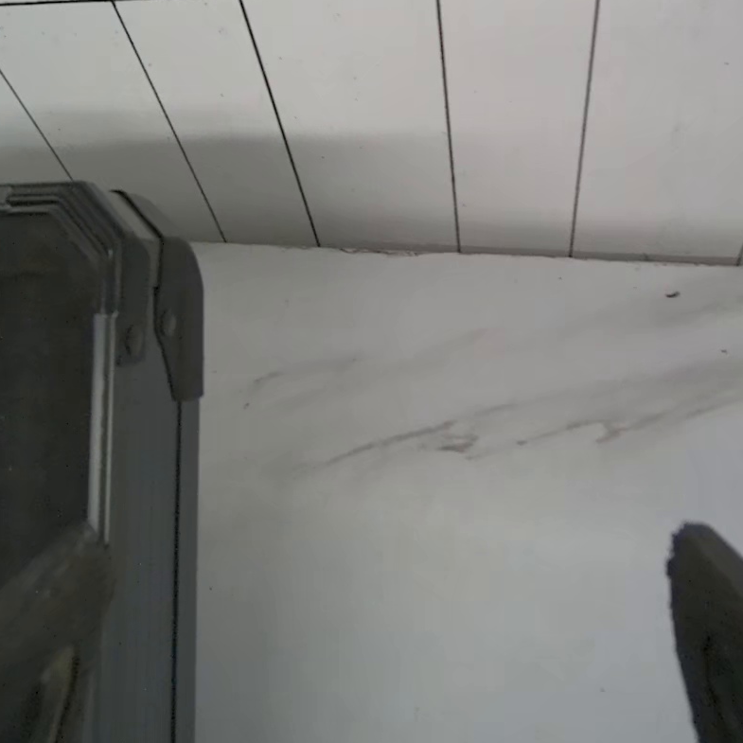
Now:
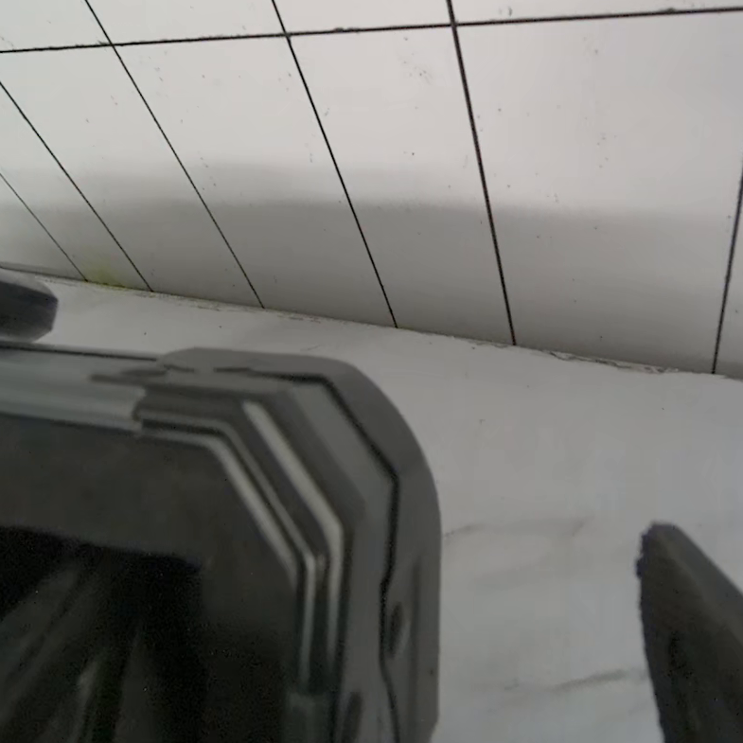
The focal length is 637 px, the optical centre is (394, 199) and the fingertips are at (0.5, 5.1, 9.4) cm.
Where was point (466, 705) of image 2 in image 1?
[263, 480]
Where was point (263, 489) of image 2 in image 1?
[80, 225]
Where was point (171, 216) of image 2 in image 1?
[19, 161]
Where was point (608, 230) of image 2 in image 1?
[368, 149]
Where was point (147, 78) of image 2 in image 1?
out of view
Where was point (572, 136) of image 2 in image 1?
[332, 78]
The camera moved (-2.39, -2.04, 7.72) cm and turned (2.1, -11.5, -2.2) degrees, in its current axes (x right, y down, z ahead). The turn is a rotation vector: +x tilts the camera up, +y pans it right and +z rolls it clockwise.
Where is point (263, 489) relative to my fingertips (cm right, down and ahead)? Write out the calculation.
In image 1: (80, 225)
Lens distortion: small
With the camera's turn undone = (80, 225) rotated by (-2.1, 11.5, 2.2) degrees = (225, 237)
Shift in y = 237 - 489 = -252 px
Pixels from centre = 237 - 199 = 38 px
Depth = (focal length × move down - pixels from centre × move ahead) / shift = (637 × (-2.04) - 38 × 7.72) / (-252) = (-1299.48 - 293.36) / (-252) = -1592.84 / (-252) = 6.3 cm
Right of the camera ≈ -1.3 cm
Down from the camera ≈ 2.7 cm
From the fingertips = (right, down, depth) - fingertips = (-1.3, 2.7, 6.3) - (0.5, 5.1, 9.4) = (-1.8, -2.4, -3.1) cm
Between the fingers? no
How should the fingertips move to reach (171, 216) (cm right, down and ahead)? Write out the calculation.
In image 1: (19, 161)
Lens distortion: small, but non-square pixels can throw off triangulation
Depth by eye ≈ 27.8 cm
Right of the camera = (x - centre x) × depth / focal length = (171 - 394) × 27.8 / 637 = -9.7 cm
Down from the camera = (y - centre y) × depth / focal length = (216 - 199) × 27.8 / 637 = 0.7 cm
From the fingertips = (right, down, depth) - fingertips = (-9.7, 0.7, 27.8) - (0.5, 5.1, 9.4) = (-10.2, -4.4, 18.4) cm
Between the fingers? no
